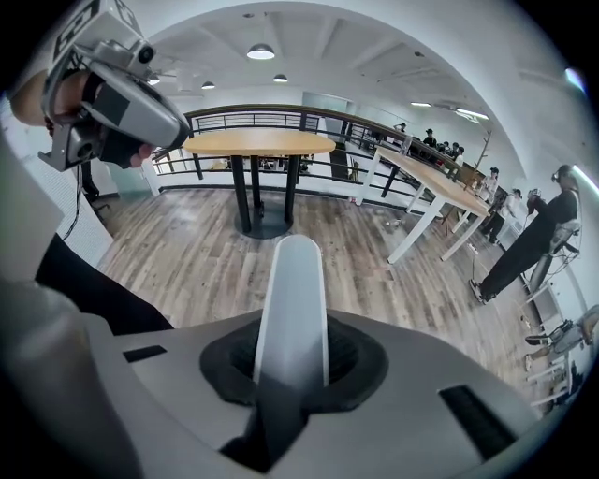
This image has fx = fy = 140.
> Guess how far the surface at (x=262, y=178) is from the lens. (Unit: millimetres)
1804 millimetres
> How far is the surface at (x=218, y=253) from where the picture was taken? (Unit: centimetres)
102 centimetres
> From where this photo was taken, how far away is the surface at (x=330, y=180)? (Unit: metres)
1.91 metres
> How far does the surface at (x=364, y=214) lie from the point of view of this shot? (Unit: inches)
64 inches
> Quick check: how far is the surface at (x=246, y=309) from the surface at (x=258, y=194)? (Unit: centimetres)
105 centimetres
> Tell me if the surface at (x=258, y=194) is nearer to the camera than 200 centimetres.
yes
